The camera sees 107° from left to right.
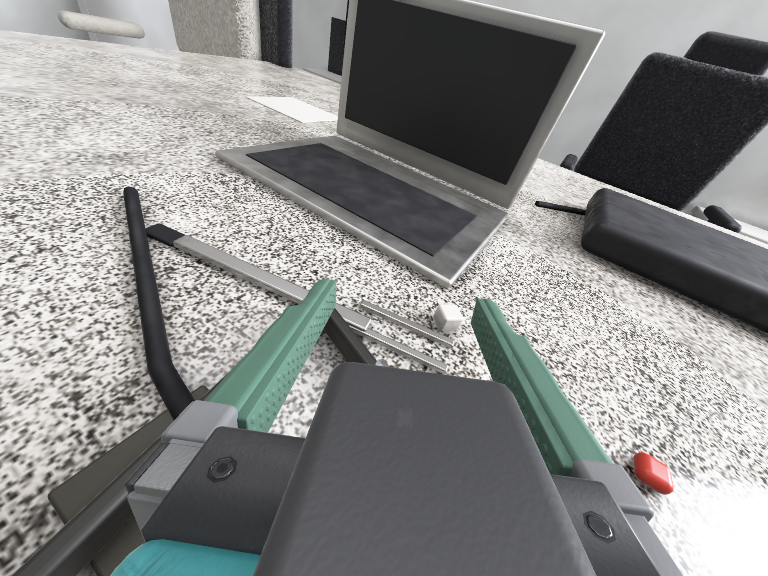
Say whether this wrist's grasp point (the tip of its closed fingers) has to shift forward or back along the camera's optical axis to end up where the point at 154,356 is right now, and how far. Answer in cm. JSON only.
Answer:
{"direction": "forward", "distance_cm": 2.9}

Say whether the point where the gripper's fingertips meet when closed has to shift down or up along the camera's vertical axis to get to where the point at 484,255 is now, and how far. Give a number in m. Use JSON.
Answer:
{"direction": "up", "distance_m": 0.057}

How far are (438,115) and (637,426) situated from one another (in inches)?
20.92

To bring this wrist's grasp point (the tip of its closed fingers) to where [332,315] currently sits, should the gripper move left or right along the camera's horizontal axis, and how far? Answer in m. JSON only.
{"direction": "left", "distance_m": 0.056}

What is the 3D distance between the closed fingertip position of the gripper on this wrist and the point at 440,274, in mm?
185

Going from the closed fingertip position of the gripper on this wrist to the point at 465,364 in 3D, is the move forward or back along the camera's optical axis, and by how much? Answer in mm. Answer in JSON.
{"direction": "forward", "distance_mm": 98}

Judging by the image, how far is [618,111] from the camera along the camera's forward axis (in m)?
1.444

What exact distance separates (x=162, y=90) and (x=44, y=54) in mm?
305

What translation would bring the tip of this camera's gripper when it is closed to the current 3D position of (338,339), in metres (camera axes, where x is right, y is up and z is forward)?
(-0.050, -0.035, 0.069)

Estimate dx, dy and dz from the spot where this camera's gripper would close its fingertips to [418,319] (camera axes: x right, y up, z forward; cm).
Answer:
(2.4, -2.5, 12.8)

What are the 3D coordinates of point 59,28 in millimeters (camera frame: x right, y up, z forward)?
(-1970, 1576, 1736)

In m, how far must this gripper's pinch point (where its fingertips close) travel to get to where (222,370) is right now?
0.149

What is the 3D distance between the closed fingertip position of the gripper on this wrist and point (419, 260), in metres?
0.194

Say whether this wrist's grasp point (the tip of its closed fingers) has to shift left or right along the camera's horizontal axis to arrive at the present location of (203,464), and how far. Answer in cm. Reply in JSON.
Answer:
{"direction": "left", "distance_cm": 4.5}

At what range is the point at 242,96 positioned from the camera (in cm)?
79.9

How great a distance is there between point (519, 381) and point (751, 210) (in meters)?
2.487

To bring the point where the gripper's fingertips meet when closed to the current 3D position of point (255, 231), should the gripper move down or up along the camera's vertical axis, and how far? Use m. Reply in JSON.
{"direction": "up", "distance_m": 0.077}

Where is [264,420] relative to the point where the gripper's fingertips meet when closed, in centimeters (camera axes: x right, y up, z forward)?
(-4.7, -3.1, -8.4)

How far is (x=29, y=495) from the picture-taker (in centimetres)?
14.4

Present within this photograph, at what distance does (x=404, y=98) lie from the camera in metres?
0.543
